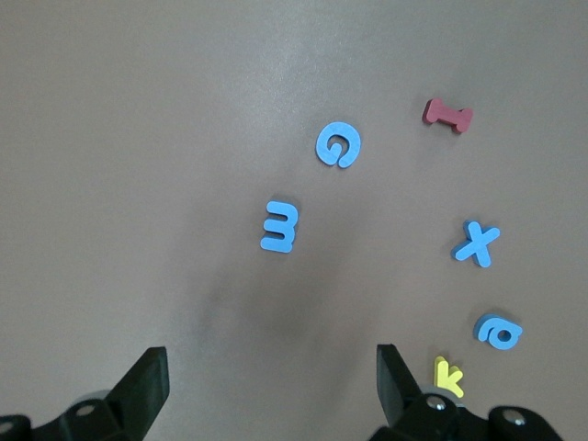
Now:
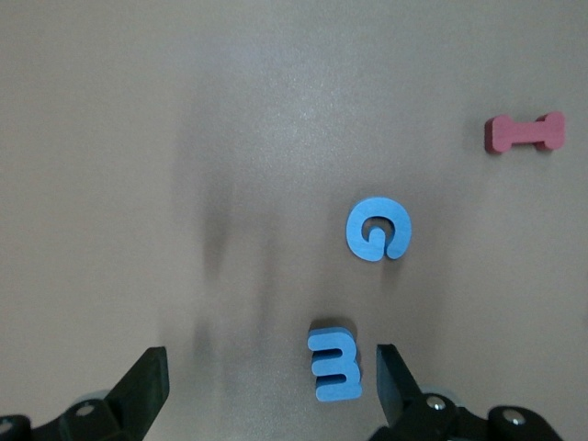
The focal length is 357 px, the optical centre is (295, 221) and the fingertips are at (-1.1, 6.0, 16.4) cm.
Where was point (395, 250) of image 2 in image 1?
[345, 161]
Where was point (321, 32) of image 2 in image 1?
out of view
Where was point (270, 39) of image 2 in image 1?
out of view
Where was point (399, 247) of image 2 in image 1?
[347, 160]
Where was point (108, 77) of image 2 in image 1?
out of view
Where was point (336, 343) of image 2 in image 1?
[286, 211]
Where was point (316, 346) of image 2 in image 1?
[272, 209]
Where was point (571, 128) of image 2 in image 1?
[475, 124]
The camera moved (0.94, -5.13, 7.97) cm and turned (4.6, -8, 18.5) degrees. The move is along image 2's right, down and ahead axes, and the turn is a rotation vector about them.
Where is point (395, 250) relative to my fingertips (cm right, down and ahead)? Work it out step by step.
Same point in image 1: (345, 161)
Lens distortion: small
With the camera's turn undone = (345, 161) rotated by (-4.6, 8, -18.5) degrees = (378, 168)
Shift in y = 168 - 250 = -82 px
Pixels from centre = 168 - 221 = -53 px
Depth = (focal length * move down - pixels from centre * move ahead) / shift = (357 * (-5.13) - (-53) * 7.97) / (-82) = (-1831.41 - (-422.41)) / (-82) = -1409 / (-82) = 17.2 cm
Right of the camera = (x - centre x) * depth / focal length = (395 - 295) * 17.2 / 357 = 4.8 cm
Down from the camera = (y - centre y) * depth / focal length = (250 - 221) * 17.2 / 357 = 1.4 cm
From the fingertips = (right, down, depth) - fingertips = (4.8, 1.4, 17.2) - (-1.1, 6.0, 16.4) = (5.9, -4.6, 0.8) cm
Between the fingers? no
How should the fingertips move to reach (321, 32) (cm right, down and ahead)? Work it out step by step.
Same point in image 1: out of view, so can't triangulate
Depth by eye ~ 17.1 cm
Right of the camera ~ 1.2 cm
Down from the camera ~ -9.2 cm
From the fingertips = (right, down, depth) - fingertips = (1.2, -9.2, 17.1) - (-1.1, 6.0, 16.4) = (2.3, -15.2, 0.7) cm
Between the fingers? no
